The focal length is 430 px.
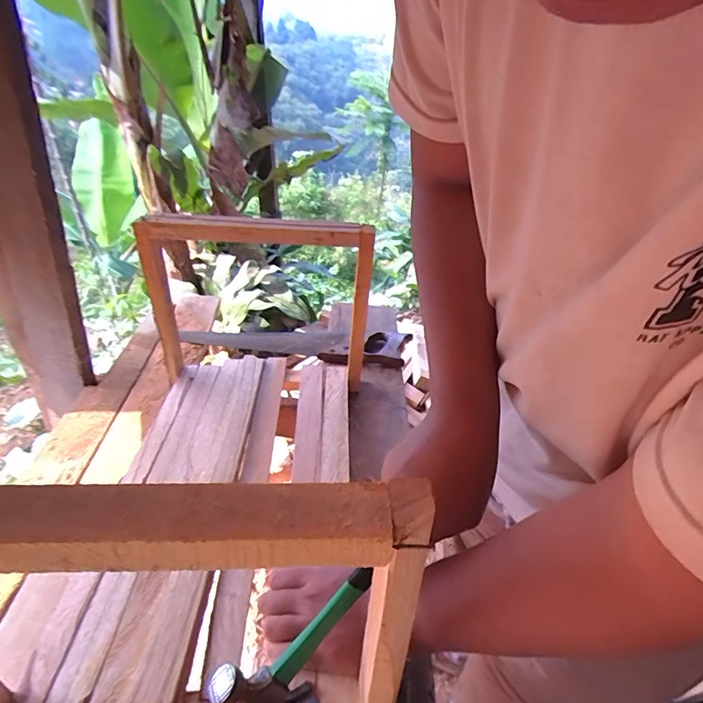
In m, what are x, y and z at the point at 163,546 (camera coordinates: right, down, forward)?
(-0.088, 0.091, 0.201)

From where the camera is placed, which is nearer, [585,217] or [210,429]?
[585,217]

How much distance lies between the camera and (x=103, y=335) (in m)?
2.07

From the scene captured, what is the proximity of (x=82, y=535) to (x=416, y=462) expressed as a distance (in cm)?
24.8

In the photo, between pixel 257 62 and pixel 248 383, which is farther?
pixel 257 62

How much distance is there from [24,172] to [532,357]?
2.394ft

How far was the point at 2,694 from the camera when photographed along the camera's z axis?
0.35 metres

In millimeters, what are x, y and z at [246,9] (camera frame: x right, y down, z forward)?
(-345, -1120, 1411)

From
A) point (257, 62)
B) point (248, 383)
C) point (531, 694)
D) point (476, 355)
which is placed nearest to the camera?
point (476, 355)

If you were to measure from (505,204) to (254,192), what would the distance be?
1760 millimetres

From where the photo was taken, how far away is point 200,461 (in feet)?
1.89

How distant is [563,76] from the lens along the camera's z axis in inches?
7.95

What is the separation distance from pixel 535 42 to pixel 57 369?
0.81 m

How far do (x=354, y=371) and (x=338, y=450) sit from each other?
166 mm

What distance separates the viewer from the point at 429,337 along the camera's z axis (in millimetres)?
418

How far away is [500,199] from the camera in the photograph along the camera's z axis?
292 millimetres

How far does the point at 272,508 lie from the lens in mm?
219

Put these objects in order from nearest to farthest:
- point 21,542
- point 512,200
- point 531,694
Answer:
point 21,542
point 512,200
point 531,694

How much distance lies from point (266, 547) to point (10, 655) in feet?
1.28

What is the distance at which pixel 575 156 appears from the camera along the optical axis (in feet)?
0.68

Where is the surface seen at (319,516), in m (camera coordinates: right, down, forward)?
(-0.016, 0.083, 0.217)

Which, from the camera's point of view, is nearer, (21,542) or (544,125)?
(21,542)

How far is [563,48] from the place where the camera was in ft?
0.65
